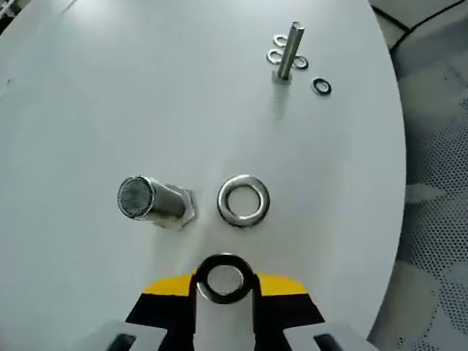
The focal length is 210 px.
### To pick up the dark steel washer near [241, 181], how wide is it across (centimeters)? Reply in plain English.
The width across the dark steel washer near [241, 181] works out to 3.6 centimeters.

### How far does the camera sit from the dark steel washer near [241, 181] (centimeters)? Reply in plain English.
Along the camera's viewing axis, the dark steel washer near [241, 181] is 15.0 centimeters out.

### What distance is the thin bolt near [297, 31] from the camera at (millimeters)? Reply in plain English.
The z-distance from the camera to the thin bolt near [297, 31] is 107 millimeters.

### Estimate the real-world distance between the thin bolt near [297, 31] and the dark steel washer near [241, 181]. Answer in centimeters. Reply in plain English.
Taking depth into account, the thin bolt near [297, 31] and the dark steel washer near [241, 181] are 11.3 centimeters apart.

